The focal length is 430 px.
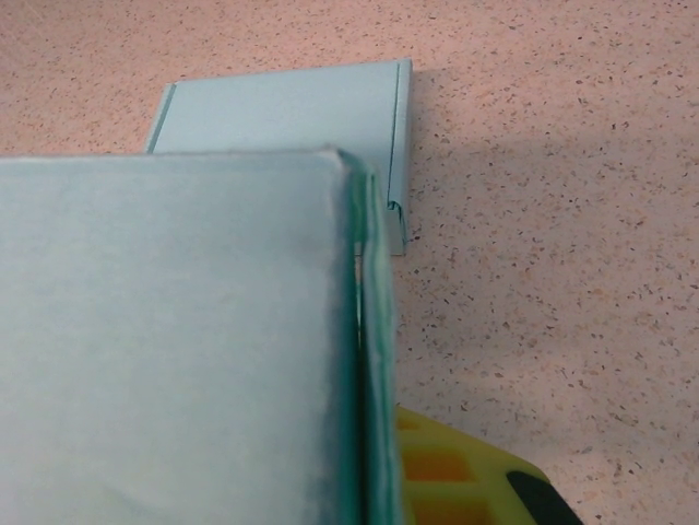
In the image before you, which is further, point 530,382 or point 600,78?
point 600,78

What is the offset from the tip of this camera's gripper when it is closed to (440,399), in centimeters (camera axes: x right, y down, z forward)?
(4.0, 2.7, 10.4)

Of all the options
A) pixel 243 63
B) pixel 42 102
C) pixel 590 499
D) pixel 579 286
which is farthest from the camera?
pixel 42 102

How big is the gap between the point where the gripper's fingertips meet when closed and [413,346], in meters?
0.121

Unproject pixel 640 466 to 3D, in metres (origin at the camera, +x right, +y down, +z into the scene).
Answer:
(0.117, 0.080, 0.171)

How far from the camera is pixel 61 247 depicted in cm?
7.5

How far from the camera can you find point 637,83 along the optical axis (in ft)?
0.828

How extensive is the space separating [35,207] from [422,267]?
0.177m

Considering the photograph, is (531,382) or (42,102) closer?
(531,382)

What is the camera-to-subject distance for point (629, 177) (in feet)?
0.744

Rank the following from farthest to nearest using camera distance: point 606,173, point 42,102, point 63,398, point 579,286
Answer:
1. point 42,102
2. point 606,173
3. point 579,286
4. point 63,398

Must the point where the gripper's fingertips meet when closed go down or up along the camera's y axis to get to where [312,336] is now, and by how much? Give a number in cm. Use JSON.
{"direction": "up", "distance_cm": 2.4}

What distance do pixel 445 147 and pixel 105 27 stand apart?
349 mm

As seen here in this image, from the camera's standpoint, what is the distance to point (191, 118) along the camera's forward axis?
252 millimetres

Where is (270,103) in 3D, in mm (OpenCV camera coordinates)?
(-46, -93, 244)

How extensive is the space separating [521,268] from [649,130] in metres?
0.113

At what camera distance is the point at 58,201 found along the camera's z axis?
3.18 inches

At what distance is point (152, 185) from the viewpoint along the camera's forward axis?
0.271ft

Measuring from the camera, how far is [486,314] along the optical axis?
0.210 m

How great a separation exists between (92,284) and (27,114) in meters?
0.390

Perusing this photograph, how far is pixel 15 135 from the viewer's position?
34.8 cm

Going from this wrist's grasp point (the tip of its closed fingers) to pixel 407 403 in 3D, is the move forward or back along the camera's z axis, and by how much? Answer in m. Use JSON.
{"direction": "forward", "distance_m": 0.106}

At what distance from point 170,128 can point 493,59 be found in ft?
0.693

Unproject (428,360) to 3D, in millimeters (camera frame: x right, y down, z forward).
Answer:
(37, 45, 206)

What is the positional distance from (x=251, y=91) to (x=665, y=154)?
234mm

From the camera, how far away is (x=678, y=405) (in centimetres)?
17.7

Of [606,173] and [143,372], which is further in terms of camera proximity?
[606,173]
